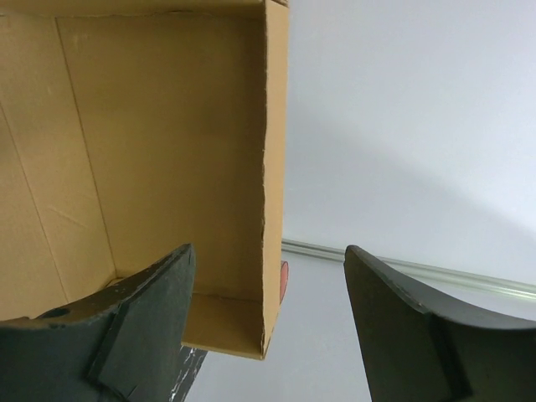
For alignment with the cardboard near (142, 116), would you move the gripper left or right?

Left, I think.

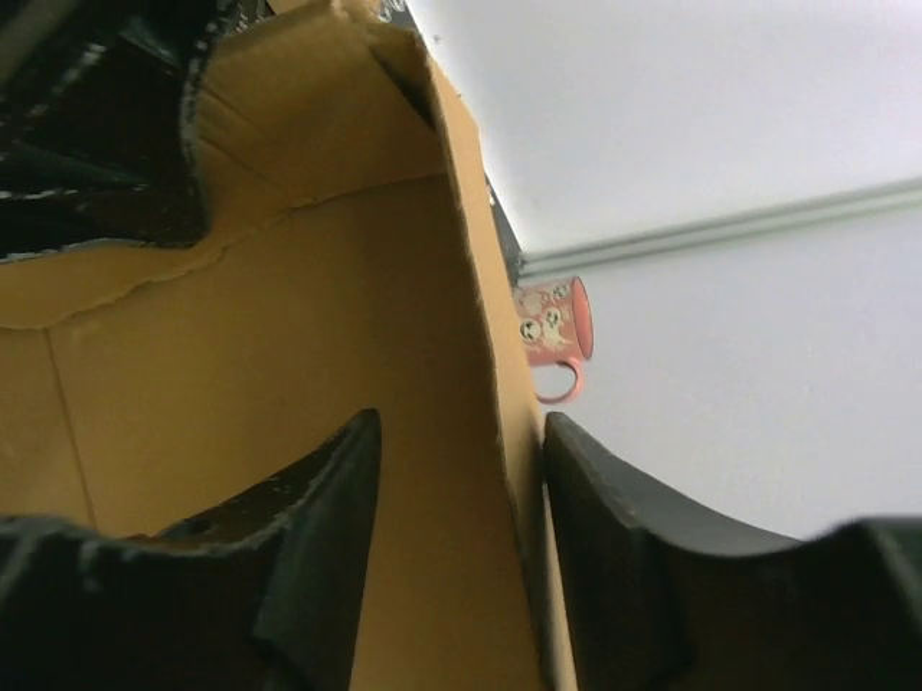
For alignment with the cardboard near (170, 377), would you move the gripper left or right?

Left, I think.

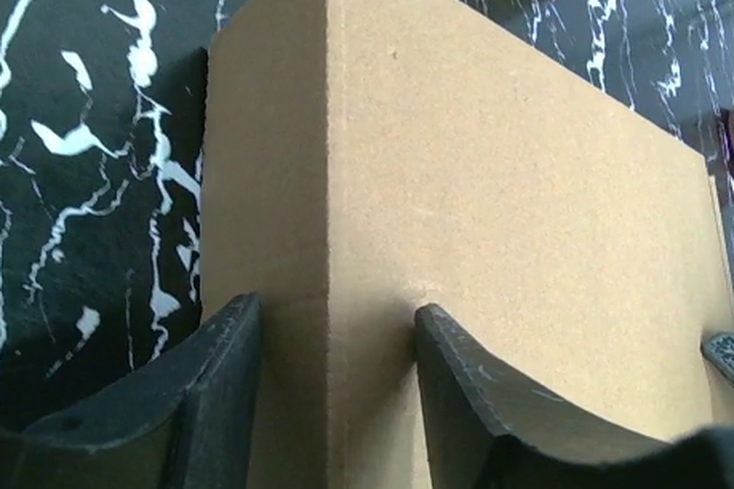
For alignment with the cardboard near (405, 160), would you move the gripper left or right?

Right, I think.

